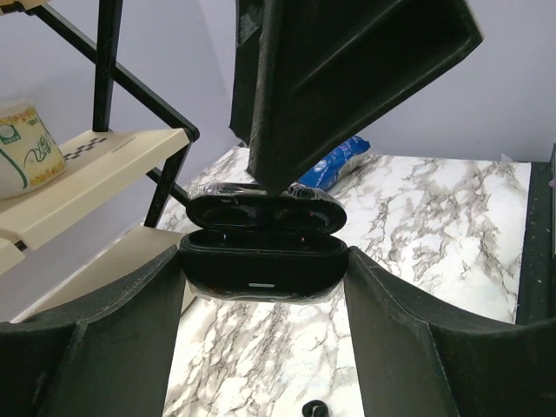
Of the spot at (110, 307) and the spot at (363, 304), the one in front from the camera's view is the spot at (110, 307).
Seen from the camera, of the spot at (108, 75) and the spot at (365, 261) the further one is the spot at (108, 75).
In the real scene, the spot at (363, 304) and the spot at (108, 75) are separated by 0.506 metres, point to point.
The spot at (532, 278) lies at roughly 0.417 metres from the camera.
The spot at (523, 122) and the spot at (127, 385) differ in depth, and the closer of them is the spot at (127, 385).
